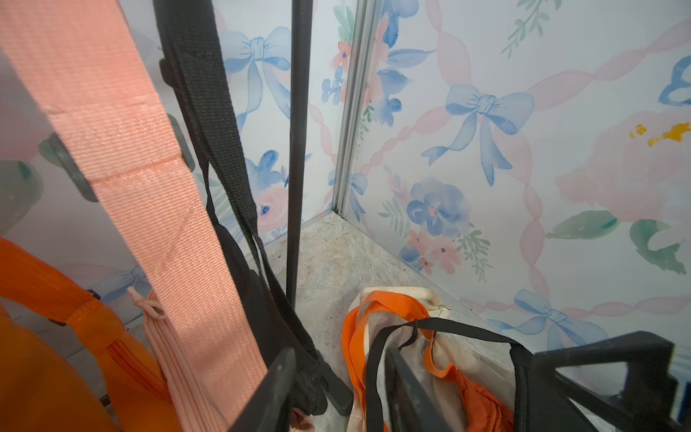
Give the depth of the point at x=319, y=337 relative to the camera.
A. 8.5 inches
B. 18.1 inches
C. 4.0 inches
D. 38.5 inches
B
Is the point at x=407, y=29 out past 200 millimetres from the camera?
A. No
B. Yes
B
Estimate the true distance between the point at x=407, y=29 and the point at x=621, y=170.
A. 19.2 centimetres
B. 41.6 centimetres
B
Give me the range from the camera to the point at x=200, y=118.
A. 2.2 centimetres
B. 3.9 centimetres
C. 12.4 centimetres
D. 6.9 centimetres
C
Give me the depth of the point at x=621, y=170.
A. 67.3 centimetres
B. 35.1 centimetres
B
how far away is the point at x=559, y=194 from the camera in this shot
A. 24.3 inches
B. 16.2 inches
B
